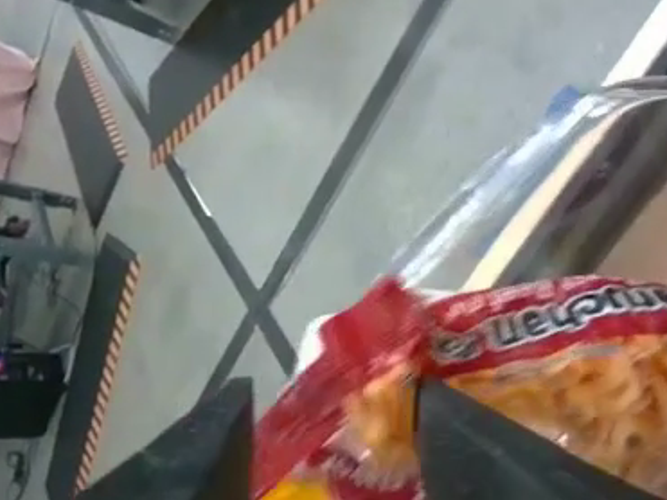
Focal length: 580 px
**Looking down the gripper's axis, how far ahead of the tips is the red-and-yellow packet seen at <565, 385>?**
~1.5 centimeters

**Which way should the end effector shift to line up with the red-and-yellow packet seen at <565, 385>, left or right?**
right

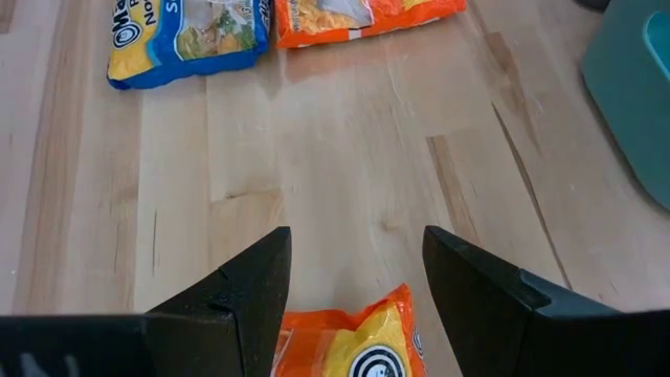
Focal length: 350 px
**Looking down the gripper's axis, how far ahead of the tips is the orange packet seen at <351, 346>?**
~1.1 centimeters

